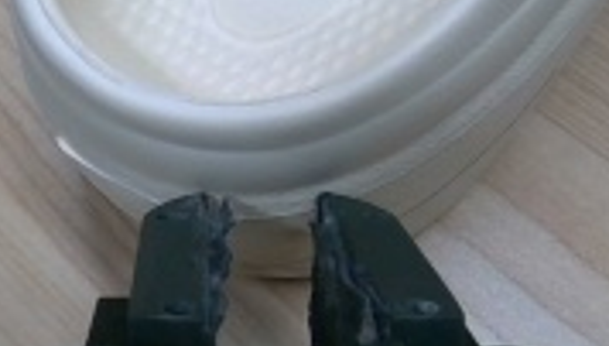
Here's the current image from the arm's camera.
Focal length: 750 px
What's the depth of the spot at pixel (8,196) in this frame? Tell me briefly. 14.4 centimetres, roughly.
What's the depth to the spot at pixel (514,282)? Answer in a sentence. The depth is 13.8 centimetres.
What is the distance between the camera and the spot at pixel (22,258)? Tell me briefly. 13.9 centimetres from the camera.
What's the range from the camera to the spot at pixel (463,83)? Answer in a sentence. I'd say 10.1 centimetres.
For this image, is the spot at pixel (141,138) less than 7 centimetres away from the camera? no
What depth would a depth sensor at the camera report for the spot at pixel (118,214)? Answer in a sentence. The depth is 14.3 centimetres.
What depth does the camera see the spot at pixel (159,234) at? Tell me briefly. 8.8 centimetres.
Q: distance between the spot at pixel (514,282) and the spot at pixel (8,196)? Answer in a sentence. They're about 9.8 centimetres apart.
